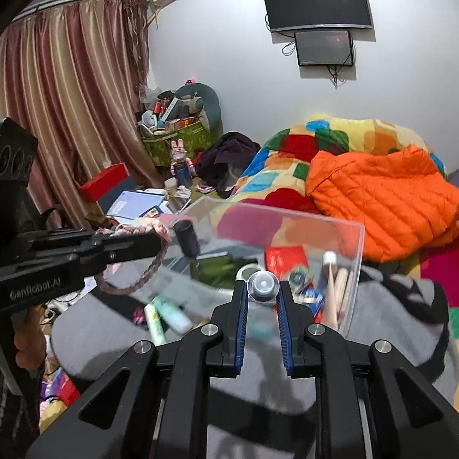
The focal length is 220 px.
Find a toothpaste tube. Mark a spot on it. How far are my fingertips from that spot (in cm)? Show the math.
Where the fingertips would meet: pixel (260, 294), depth: about 12.9 cm
Toothpaste tube: pixel (262, 286), depth: about 11.5 cm
Forward = object depth - fingertip depth = 11.5 - 12.9 = -1.4 cm
Right of the fingertips: about 0.1 cm
Down from the fingertips: about -0.9 cm
Total distance = sqrt(forward^2 + right^2 + down^2) = sqrt((-1.4)^2 + 0.1^2 + (-0.9)^2) = 1.7 cm
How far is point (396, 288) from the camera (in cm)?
23.3
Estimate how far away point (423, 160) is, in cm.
47.3
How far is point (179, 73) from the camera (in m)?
1.55
